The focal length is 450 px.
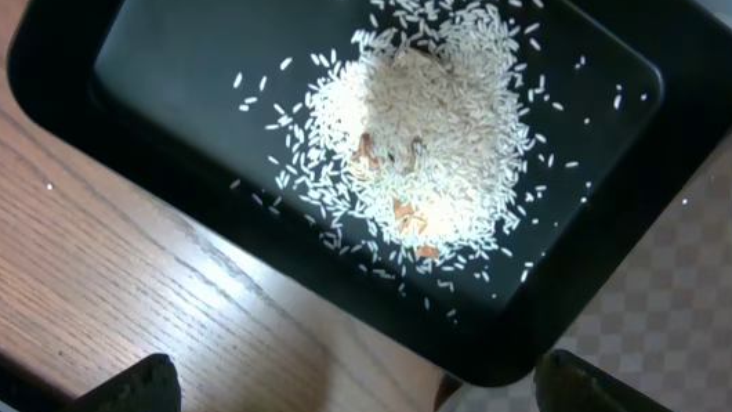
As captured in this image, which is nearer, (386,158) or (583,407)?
(583,407)

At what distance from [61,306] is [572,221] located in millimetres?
286

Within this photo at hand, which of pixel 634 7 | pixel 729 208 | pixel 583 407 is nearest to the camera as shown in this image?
pixel 583 407

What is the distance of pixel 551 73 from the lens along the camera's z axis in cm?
22.3

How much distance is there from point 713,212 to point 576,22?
0.12 meters

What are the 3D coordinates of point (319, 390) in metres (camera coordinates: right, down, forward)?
(-0.027, 0.108, 0.260)

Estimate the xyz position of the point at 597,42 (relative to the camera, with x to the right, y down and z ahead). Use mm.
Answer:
(112, -79, 220)

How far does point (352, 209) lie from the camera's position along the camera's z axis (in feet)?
0.77

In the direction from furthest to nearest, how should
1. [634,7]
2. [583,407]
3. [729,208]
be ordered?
1. [729,208]
2. [634,7]
3. [583,407]

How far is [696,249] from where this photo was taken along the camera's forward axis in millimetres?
242

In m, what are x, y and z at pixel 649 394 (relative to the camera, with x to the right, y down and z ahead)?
(0.165, 0.110, 0.260)

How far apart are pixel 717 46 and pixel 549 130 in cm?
7.2

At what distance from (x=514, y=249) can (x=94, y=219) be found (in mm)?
226

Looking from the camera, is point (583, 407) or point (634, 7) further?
point (634, 7)

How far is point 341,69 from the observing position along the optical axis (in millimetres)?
220

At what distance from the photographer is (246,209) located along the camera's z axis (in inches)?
9.10

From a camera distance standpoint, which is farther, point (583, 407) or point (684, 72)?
point (684, 72)

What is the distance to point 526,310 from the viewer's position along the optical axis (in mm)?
237

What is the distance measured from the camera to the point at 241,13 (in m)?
0.21

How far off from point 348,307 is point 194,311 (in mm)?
98

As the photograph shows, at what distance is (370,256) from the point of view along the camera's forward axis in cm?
24.1

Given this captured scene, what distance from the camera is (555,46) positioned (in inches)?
8.68

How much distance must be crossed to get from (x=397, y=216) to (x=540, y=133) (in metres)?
0.08
